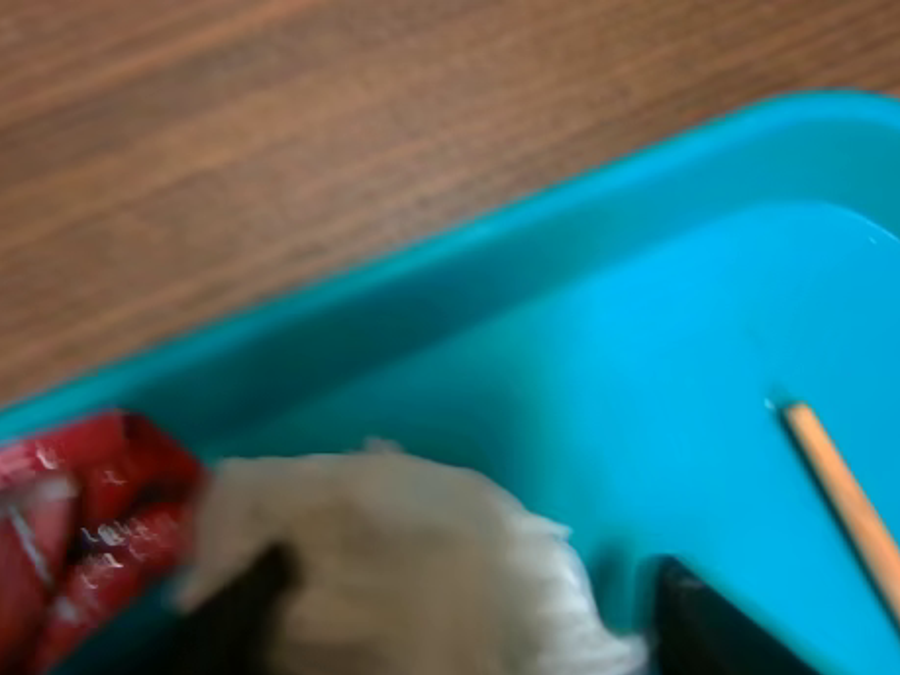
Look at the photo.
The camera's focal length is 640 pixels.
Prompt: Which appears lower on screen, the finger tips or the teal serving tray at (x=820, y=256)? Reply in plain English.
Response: In the shot, the finger tips appear lower than the teal serving tray at (x=820, y=256).

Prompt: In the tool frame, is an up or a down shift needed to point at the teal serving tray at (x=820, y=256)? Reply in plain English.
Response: In the gripper's frame, pointing straight at the teal serving tray at (x=820, y=256) requires the gripper to move up.

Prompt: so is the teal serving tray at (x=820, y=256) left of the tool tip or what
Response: no

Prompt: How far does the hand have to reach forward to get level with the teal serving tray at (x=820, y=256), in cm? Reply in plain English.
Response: For the fingertips to be even with the teal serving tray at (x=820, y=256), the arm must advance 4.9 centimeters.

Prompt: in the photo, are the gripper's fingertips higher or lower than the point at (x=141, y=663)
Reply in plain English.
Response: The gripper's fingertips are higher in the photo.

